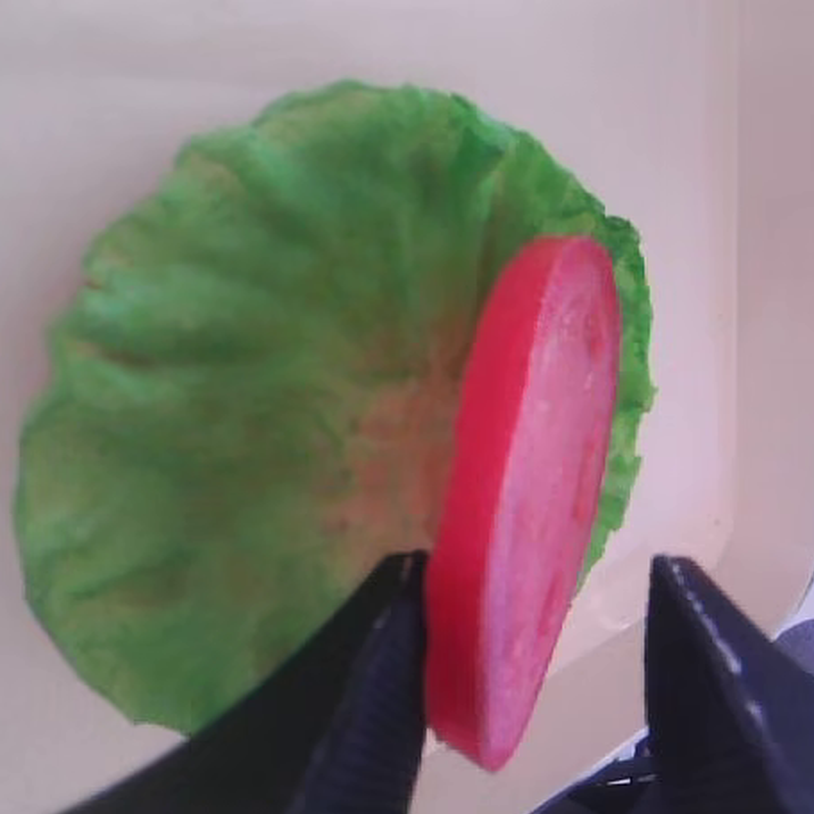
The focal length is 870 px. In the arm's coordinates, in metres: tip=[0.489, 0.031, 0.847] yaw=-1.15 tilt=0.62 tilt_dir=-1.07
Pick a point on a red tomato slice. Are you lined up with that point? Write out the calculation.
Red tomato slice: pixel (523, 534)
Going straight down, the gripper lands at: (390, 479)
Gap right in the image ~ -0.008 m (as if seen from straight overhead; perspective puts the point's pixel right of the landing spot)
Gap up in the image ~ 0.014 m (as if seen from straight overhead; perspective puts the point's pixel below the landing spot)
Image right, in the arm's axes = (cos(yaw), sin(yaw)) = (cos(-1.15), sin(-1.15)) = (0.408, -0.913)
Image up, in the arm's axes = (-sin(yaw), cos(yaw)) = (0.913, 0.408)
Move = gap right * image right + gap up * image up = -0.008 * (0.408, -0.913) + 0.014 * (0.913, 0.408) = (0.010, 0.013) m
Target = tip + move = (0.489, 0.031) + (0.010, 0.013) = (0.499, 0.044) m
Distance to move = sqrt(0.010**2 + 0.013**2) = 0.016 m
Lined up (within 0.02 m)? 0.016 < 0.02, so yes
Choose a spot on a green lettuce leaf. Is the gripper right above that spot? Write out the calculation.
Green lettuce leaf: pixel (231, 465)
Going straight down, the gripper lands at: (390, 479)
Gap right in the image ~ -0.027 m
Gap up in the image ~ 0.010 m
Image right, in the arm's axes = (cos(yaw), sin(yaw)) = (cos(-1.15), sin(-1.15)) = (0.408, -0.913)
Image up, in the arm's axes = (-sin(yaw), cos(yaw)) = (0.913, 0.408)
Move = gap right * image right + gap up * image up = -0.027 * (0.408, -0.913) + 0.010 * (0.913, 0.408) = (-0.002, 0.029) m
Target = tip + move = (0.489, 0.031) + (-0.002, 0.029) = (0.487, 0.060) m
Distance to move = sqrt((-0.002)**2 + 0.029**2) = 0.029 m
Lined up (within 0.02 m)? 0.029 >= 0.02, so no
